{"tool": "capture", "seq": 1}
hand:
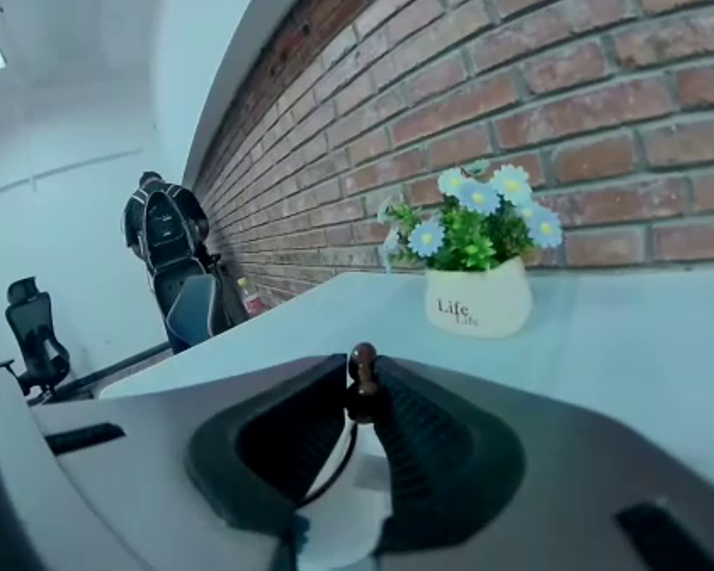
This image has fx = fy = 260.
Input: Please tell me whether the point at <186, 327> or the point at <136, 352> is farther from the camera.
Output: point at <136, 352>
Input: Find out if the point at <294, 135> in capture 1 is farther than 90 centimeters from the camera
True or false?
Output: false
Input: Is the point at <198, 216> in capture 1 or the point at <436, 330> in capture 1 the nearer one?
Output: point at <436, 330> in capture 1
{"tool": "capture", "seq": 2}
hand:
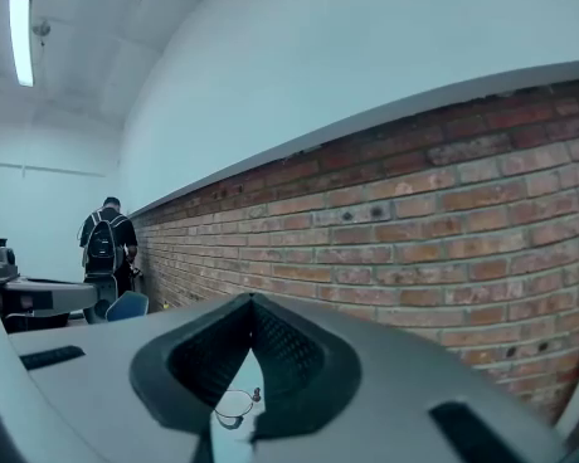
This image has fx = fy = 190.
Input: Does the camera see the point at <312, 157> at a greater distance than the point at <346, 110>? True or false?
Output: true
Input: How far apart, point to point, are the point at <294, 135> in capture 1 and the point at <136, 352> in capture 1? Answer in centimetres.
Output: 288
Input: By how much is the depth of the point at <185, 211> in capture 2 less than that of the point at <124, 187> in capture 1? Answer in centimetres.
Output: 86
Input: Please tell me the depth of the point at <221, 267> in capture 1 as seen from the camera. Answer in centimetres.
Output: 191
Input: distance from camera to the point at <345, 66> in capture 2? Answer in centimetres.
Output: 38
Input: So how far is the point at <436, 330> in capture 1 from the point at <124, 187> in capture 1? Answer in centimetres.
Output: 311
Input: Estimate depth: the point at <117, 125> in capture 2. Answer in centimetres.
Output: 194
